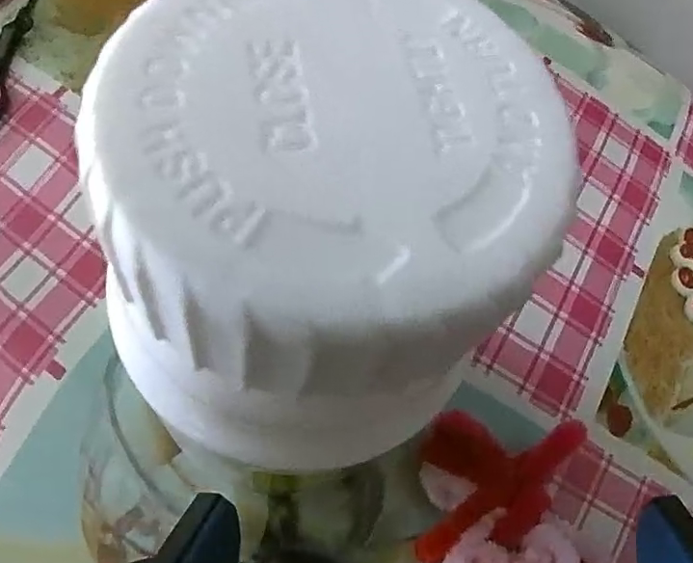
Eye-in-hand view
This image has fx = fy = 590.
What distance is the spot at pixel (x=133, y=525) from the camera at? -> About 4.8 in
How far back from the lens is the spot at pixel (x=348, y=409)? -> About 2.7 in
I'd like to know how much farther the spot at pixel (x=228, y=445) is than the spot at pixel (x=225, y=314) from where the camera is. -> About 1.3 in
